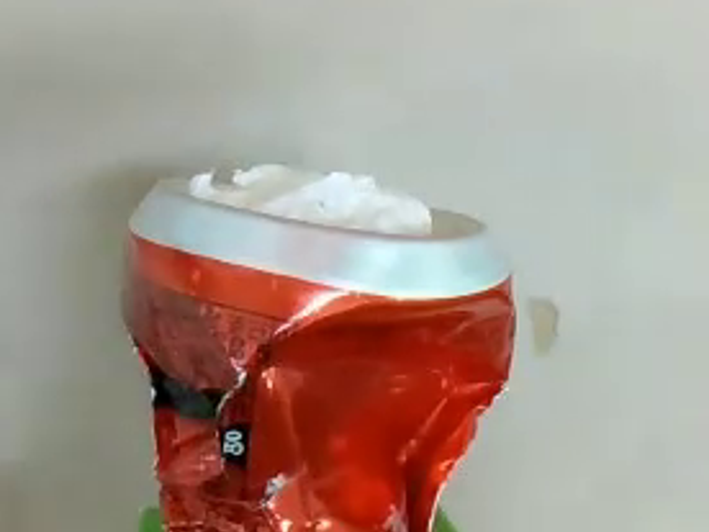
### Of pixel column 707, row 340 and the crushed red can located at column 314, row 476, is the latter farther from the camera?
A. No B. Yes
A

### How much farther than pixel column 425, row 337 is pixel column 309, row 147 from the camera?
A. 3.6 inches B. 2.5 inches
B

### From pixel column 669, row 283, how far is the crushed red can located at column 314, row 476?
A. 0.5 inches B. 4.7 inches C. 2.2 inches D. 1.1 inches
B

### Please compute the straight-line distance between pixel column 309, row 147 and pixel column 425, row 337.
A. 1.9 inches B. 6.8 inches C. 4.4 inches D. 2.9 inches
D

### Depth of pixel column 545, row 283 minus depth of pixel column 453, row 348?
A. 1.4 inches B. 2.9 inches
B

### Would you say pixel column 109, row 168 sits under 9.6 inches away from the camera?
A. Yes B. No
A

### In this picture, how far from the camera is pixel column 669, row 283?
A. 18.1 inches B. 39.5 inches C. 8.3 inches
C

